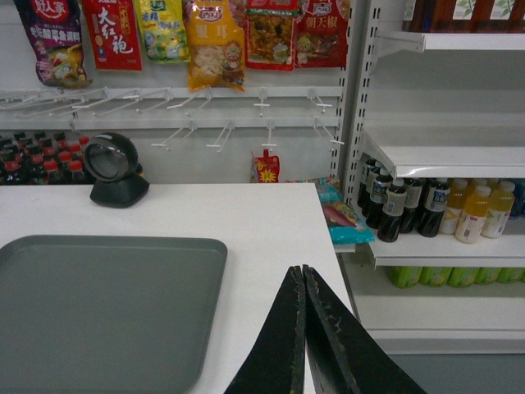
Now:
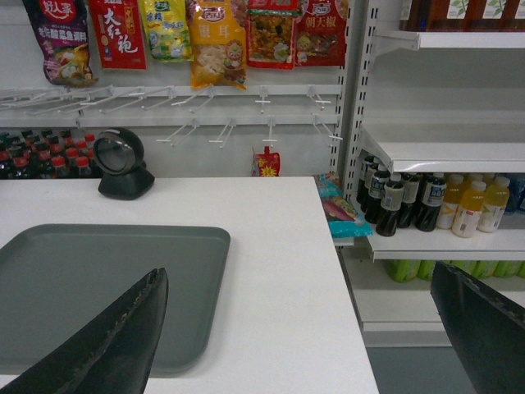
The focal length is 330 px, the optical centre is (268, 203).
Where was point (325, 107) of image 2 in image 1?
[326, 110]
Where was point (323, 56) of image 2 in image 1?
[324, 57]
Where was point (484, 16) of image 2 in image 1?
[491, 17]
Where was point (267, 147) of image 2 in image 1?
[266, 150]
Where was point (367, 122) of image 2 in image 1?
[369, 125]
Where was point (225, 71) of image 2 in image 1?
[223, 72]
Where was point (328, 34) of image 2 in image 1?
[329, 34]
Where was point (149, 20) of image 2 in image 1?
[145, 20]
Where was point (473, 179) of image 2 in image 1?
[477, 184]
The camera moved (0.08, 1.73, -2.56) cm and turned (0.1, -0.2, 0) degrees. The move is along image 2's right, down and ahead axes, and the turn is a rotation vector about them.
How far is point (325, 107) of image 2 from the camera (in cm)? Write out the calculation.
Same point in image 1: (326, 110)
Lens distortion: small
With the camera's turn undone = (326, 110) rotated by (-0.1, 0.2, 0) degrees = (327, 111)
Parallax in y = 111 - 107 = 4 px, too small to triangulate
Estimated depth ≈ 109.5 cm
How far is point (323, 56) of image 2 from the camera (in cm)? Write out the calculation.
Same point in image 1: (324, 57)
Lens distortion: small
With the camera's turn undone = (324, 57) rotated by (-0.1, 0.2, 0) degrees = (325, 58)
Parallax in x = 325 - 323 = 2 px, too small to triangulate
Estimated depth ≈ 97.7 cm
